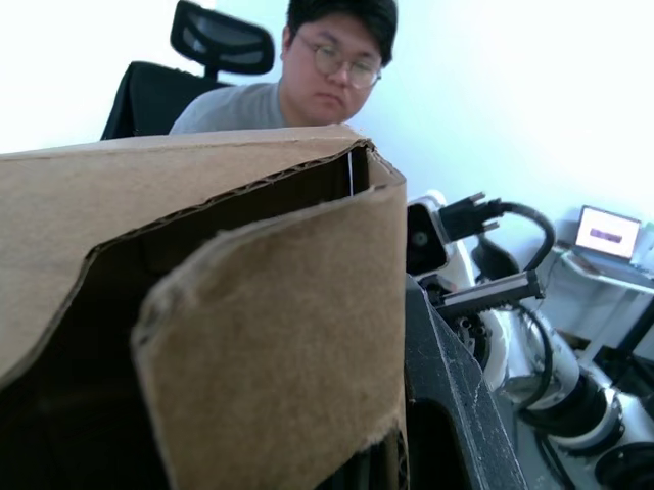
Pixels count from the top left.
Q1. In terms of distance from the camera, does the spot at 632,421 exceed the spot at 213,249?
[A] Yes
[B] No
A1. [A]

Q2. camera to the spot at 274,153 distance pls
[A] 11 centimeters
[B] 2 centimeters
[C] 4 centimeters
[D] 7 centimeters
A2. [D]

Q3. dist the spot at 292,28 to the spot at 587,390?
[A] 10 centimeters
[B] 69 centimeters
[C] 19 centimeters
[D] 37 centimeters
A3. [B]

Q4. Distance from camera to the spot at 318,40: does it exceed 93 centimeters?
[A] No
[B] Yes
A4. [A]

